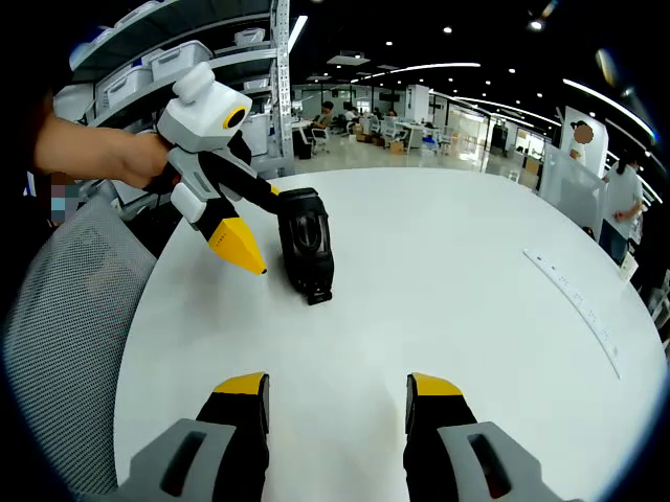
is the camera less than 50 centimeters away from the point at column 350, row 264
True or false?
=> true
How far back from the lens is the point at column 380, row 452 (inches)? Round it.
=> 4 inches
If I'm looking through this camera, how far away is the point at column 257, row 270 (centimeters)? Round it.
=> 15 centimeters
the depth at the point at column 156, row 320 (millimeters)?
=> 181 millimeters
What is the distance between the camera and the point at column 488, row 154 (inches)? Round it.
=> 153 inches
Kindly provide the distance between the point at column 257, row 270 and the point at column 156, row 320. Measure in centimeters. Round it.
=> 16 centimeters
